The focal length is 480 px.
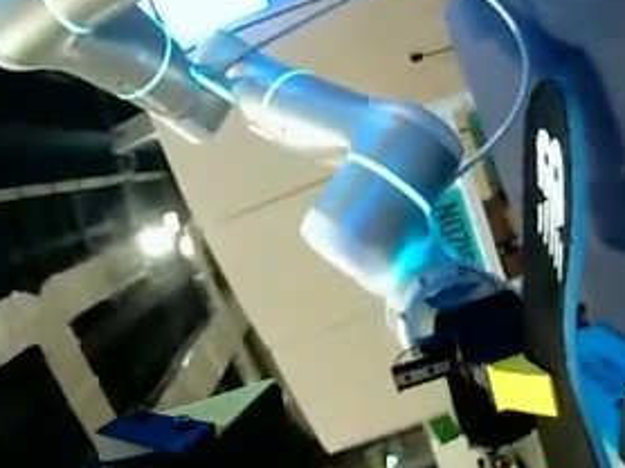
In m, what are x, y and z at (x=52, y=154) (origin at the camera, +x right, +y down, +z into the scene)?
(-3.220, -0.869, 5.094)

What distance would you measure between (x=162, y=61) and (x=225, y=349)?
681.9 centimetres

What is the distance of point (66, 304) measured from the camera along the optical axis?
4735 mm

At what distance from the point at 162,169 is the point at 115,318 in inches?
82.37

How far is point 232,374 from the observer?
23.181ft

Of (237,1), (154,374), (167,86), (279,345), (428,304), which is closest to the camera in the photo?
(428,304)

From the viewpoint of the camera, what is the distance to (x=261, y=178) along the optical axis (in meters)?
2.27

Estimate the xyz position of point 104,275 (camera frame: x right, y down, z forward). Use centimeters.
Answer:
(-265.7, 52.4, 557.7)

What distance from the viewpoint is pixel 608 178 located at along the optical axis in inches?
19.30

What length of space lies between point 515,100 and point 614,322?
0.40 m

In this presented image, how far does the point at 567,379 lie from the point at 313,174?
2.13 meters

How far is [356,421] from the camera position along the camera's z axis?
270.1 cm

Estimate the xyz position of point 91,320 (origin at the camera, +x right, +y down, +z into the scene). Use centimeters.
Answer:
(-264.9, 98.9, 508.4)

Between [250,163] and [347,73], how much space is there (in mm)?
614

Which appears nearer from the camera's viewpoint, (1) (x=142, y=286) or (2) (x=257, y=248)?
(2) (x=257, y=248)

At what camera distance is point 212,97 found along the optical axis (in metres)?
0.66

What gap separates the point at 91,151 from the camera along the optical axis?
18.832ft

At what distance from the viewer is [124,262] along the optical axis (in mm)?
6029

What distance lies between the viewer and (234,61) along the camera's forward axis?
2.050 feet

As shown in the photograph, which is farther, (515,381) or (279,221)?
(279,221)

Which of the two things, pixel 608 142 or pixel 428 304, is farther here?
pixel 608 142

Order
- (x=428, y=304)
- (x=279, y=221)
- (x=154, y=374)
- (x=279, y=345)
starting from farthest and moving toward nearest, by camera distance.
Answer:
(x=154, y=374) → (x=279, y=345) → (x=279, y=221) → (x=428, y=304)

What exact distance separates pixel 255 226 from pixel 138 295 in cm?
440.7
